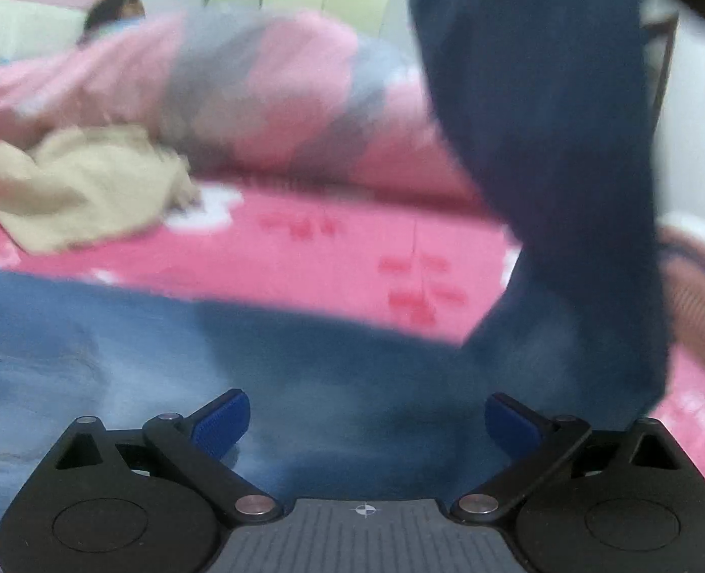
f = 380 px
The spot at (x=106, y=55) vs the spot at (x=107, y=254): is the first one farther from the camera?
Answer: yes
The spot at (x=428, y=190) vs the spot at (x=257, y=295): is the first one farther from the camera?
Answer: yes
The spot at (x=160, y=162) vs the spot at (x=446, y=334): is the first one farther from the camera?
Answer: yes
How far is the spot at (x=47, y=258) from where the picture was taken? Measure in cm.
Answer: 26.9 centimeters
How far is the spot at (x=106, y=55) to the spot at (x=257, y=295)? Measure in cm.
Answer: 45.1 centimeters
